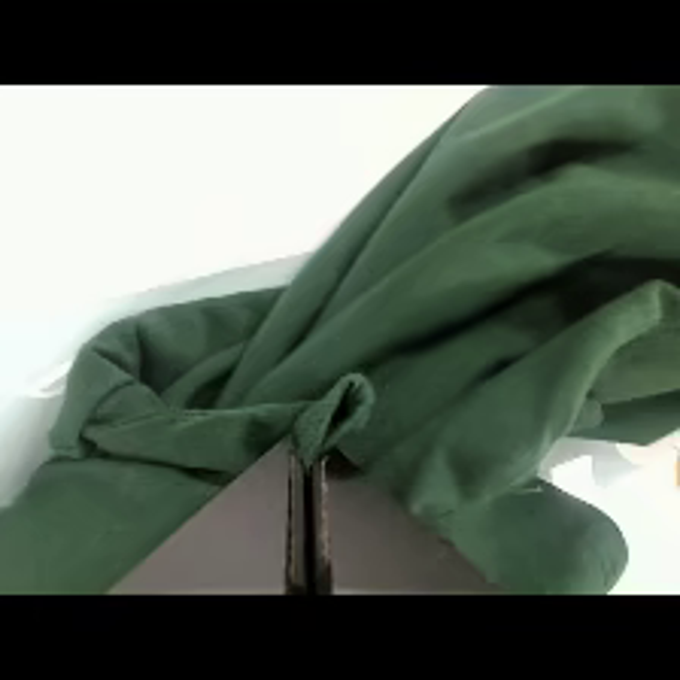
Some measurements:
<question>Say the depth of pixel (x=384, y=150). A rough figure will do.</question>
<answer>0.23 m</answer>
<question>What is the depth value of pixel (x=31, y=362)? A rough figure will do.</question>
<answer>0.19 m</answer>
<question>Compare pixel (x=280, y=274) with pixel (x=563, y=469): which one is closer to the camera?</question>
<answer>Pixel (x=280, y=274)</answer>
<question>Report the depth value at pixel (x=92, y=217). A rough figure will do.</question>
<answer>0.20 m</answer>
<question>how far away is pixel (x=265, y=180) from the camera in this shot
A rough figure will do.</question>
<answer>0.22 m</answer>
